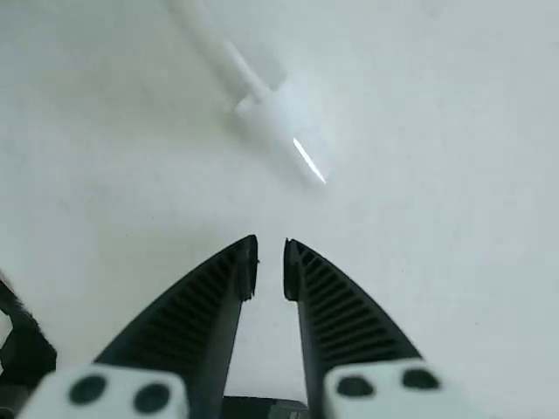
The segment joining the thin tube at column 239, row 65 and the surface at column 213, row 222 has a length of 0.071 m.
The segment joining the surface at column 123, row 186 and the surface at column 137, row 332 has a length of 0.102 m.
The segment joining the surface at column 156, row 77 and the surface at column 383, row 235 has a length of 0.122 m.
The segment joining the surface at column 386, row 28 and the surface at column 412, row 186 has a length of 0.068 m.
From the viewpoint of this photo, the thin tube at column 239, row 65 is 0.158 m away.
